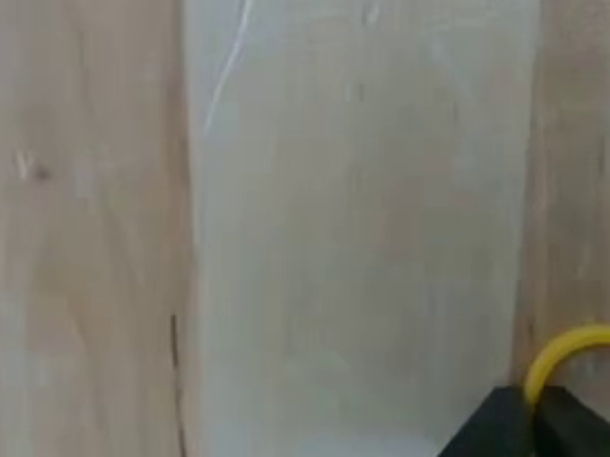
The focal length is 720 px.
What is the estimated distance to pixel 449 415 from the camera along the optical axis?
8.6 cm

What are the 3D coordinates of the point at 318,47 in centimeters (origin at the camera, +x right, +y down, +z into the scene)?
(0.2, -1.9, 7.8)

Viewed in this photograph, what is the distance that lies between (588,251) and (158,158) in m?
0.049

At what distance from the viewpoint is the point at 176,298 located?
0.282 ft

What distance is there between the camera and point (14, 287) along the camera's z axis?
0.281 ft

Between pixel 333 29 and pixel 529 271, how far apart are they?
0.034m

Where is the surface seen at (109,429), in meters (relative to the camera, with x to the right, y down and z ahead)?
(-0.022, 0.024, 0.090)

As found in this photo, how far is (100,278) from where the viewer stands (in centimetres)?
8.6

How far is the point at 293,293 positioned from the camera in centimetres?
8.5

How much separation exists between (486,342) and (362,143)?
0.028 meters

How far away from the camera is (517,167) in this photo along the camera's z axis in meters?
0.079

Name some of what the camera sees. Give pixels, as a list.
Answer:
- yellow rubber band [595,331]

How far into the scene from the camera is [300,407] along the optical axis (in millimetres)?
88

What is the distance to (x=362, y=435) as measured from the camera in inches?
3.46
